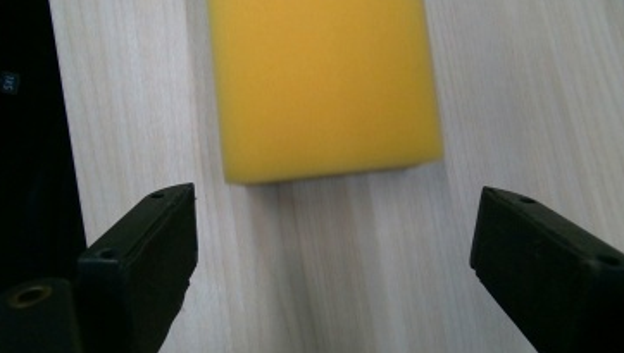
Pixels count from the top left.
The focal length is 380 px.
The straight-line distance between point (255, 119) and the sponge seen at (324, 68) is 0.03 meters.
The depth of point (47, 92) is 0.24 meters.
The segment joining point (405, 40) and point (540, 104) has a length of 0.07 meters.
The estimated depth of the sponge seen at (324, 68) from the camera is 0.12 meters.
The estimated depth of point (42, 136) from the camera is 0.24 meters.
